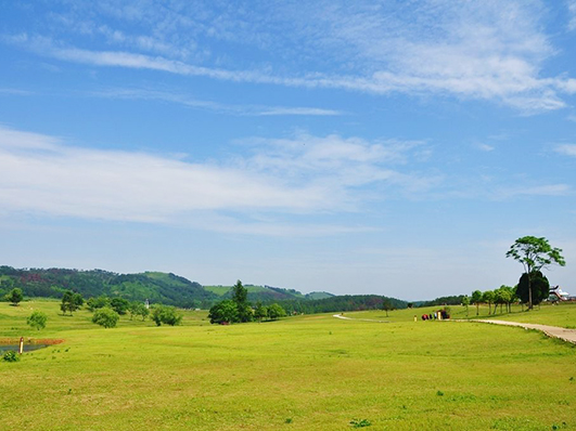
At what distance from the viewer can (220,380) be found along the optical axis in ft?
111

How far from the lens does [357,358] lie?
1715 inches

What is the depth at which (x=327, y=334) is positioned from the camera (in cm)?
7462

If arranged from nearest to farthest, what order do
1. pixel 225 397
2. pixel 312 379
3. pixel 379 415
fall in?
pixel 379 415
pixel 225 397
pixel 312 379

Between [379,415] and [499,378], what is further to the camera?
[499,378]

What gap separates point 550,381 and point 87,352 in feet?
155

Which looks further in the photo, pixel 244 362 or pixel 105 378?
pixel 244 362

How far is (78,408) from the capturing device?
2595 centimetres

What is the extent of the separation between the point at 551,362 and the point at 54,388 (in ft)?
118

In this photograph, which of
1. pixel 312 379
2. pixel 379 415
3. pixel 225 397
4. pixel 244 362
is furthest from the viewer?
pixel 244 362

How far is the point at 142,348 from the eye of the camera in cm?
6010

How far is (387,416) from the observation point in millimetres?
22085

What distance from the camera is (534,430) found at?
19028 millimetres

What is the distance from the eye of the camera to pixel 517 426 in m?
19.7

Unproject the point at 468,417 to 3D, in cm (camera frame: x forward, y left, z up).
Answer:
(2137, -797, -899)

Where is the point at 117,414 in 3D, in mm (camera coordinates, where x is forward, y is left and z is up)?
(24586, 8880, -10397)

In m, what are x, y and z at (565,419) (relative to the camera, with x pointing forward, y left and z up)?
(20.51, -11.73, -8.67)

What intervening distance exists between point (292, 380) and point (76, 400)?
45.5 feet

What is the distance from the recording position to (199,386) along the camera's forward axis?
32077 mm

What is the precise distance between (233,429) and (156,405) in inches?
276

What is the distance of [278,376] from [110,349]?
106 ft

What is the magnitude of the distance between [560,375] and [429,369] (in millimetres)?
8483

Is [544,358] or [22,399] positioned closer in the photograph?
[22,399]
